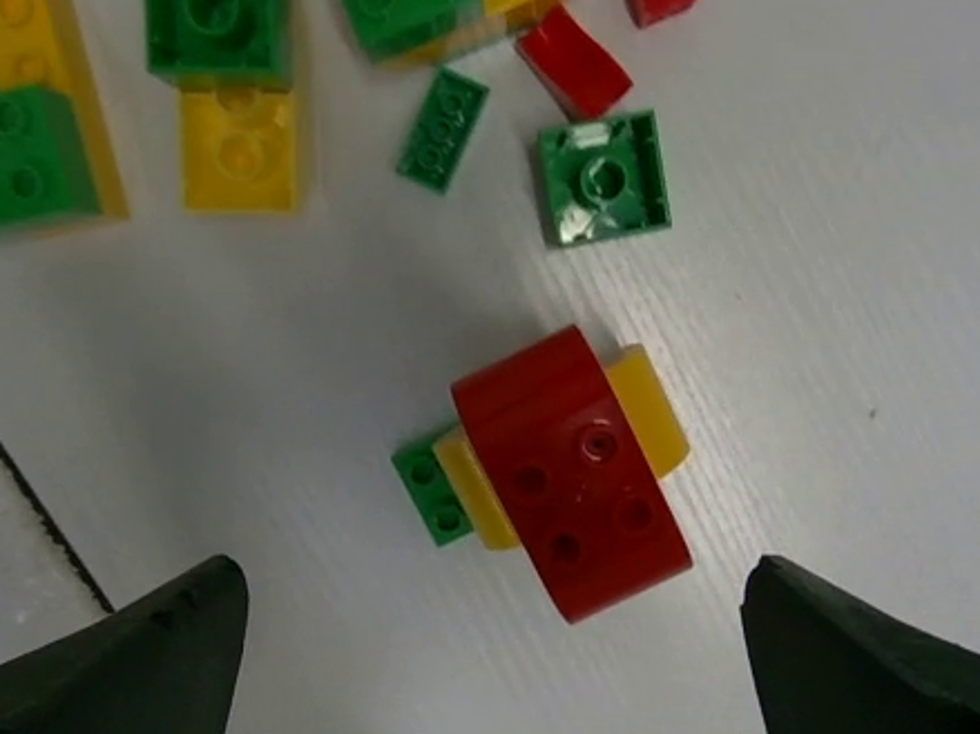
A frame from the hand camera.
- From the wrist camera's view, if the gripper slides left, is it moving toward or away from the yellow brick near (10, 34)?
= toward
- Counting pixel columns from the left edge, does the yellow brick near (10, 34) sit in a higher-numbered column than the red lego near (541, 413)?
= no
- If the image is read out row by row starting from the top, is the red lego near (541, 413) reached before the yellow brick near (10, 34)?
= no
